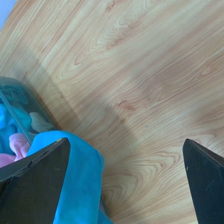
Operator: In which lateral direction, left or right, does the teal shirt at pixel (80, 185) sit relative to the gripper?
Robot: Left.
